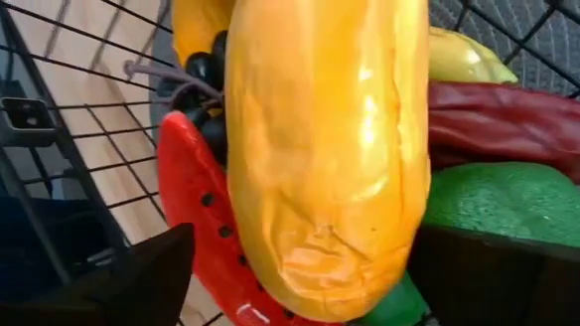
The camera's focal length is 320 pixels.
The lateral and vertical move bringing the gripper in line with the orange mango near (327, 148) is 0 cm right and 3 cm up.
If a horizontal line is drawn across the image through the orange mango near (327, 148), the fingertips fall below it.
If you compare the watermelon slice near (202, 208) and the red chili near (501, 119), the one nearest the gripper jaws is the watermelon slice.
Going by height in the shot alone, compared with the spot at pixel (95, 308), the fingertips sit higher.
